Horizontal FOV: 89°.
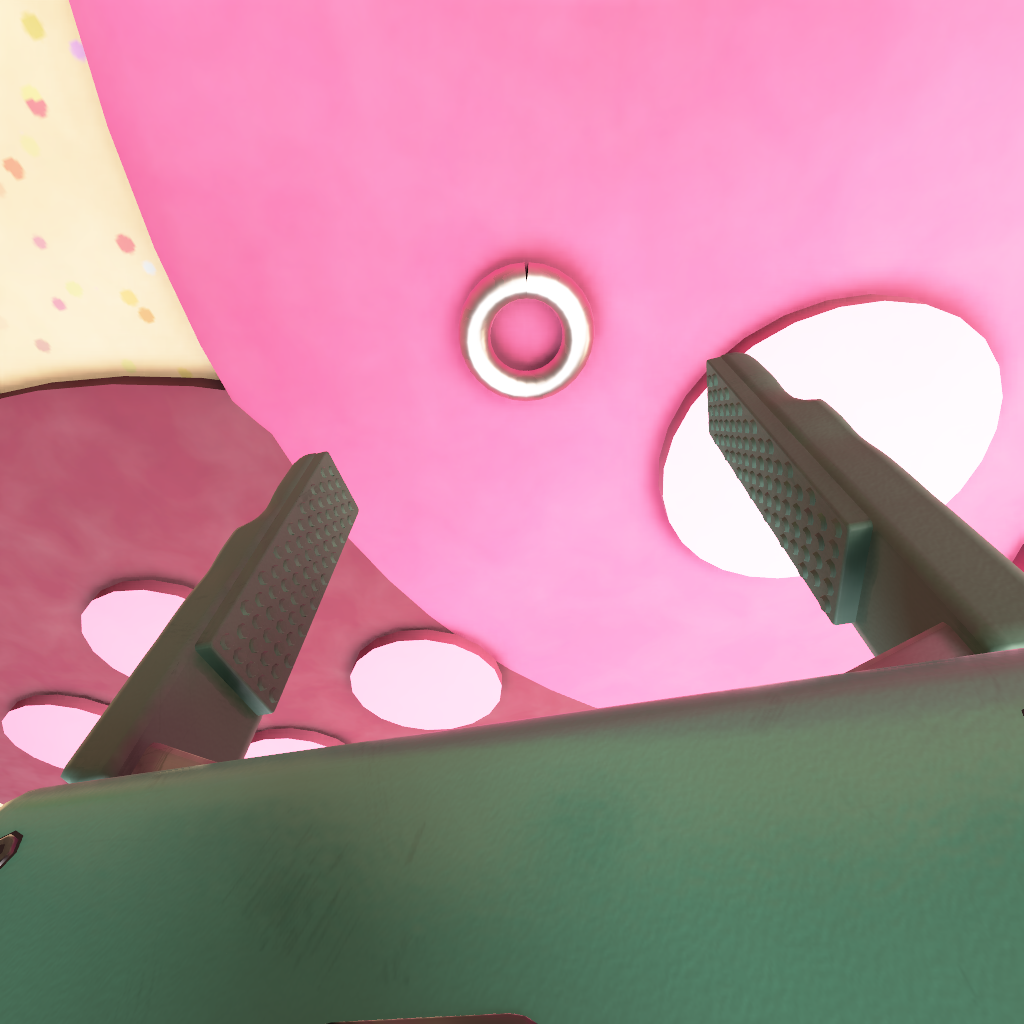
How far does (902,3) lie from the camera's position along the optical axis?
19.1 cm

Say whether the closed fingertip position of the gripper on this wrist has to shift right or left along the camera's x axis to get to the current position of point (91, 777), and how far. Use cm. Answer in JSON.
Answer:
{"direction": "left", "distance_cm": 6.0}

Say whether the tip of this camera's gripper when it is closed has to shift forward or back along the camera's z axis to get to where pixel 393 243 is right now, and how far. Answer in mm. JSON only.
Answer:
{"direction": "forward", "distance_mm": 95}

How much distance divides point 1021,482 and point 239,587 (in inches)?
16.79

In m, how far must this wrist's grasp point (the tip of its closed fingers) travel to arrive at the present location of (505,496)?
0.181

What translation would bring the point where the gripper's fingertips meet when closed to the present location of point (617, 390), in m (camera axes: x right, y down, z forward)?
(0.057, -0.047, 0.138)

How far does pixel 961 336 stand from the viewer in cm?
25.2

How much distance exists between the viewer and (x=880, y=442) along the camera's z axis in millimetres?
283

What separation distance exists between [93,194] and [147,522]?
0.189m

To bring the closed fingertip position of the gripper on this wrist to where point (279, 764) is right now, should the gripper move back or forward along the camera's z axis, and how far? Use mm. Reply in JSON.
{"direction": "back", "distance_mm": 93}

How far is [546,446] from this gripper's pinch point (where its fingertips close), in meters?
0.161

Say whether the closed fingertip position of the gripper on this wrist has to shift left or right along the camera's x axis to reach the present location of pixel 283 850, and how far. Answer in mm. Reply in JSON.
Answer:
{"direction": "left", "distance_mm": 21}

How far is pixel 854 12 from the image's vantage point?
0.631 feet

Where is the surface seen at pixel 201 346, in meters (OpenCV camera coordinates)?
(-0.166, -0.089, 0.277)

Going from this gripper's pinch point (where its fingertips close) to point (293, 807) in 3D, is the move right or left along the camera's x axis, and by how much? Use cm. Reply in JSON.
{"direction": "left", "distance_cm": 2.1}

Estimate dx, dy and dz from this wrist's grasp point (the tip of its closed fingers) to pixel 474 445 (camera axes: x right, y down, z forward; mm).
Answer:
(-23, -20, 159)

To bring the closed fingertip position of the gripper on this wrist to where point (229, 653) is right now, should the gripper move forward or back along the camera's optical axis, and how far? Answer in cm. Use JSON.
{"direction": "back", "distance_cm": 5.0}

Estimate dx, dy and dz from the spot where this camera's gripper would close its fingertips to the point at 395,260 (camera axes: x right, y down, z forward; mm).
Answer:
(-56, -99, 99)

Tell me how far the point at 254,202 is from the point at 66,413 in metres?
0.177

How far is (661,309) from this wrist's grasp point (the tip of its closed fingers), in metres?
0.156
